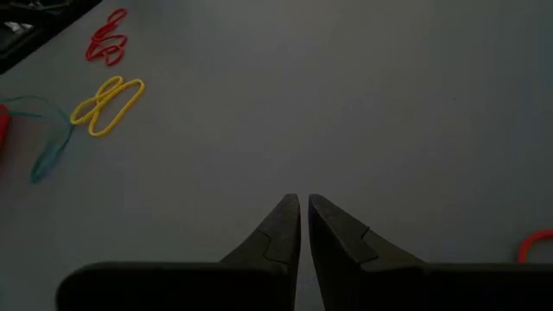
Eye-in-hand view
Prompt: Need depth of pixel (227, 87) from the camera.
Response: Around 0.216 m.

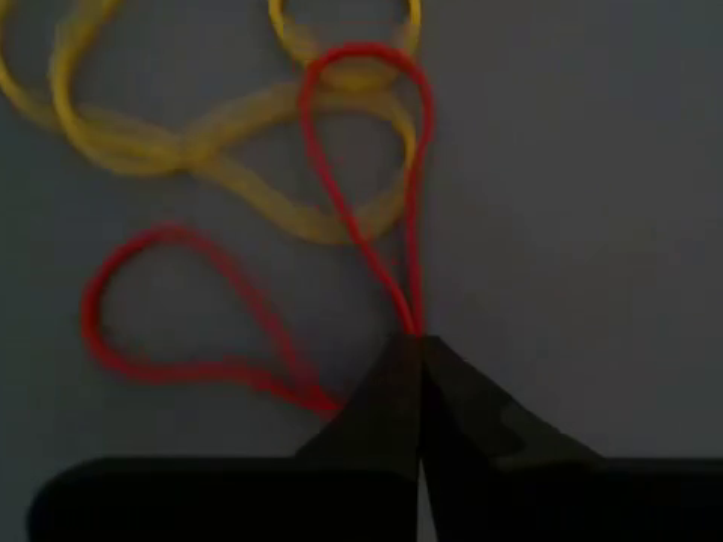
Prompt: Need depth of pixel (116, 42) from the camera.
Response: Around 0.102 m.

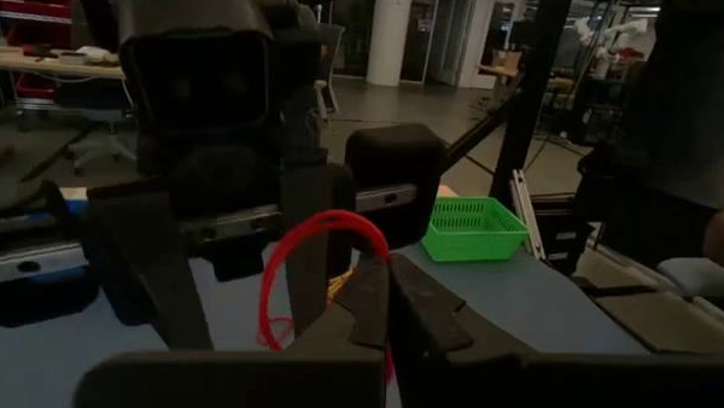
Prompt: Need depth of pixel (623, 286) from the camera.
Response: Around 2.246 m.

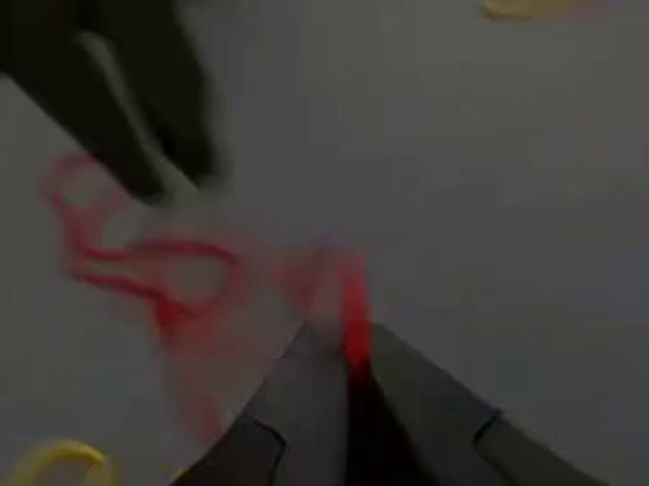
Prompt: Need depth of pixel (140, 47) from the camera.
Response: Around 0.095 m.

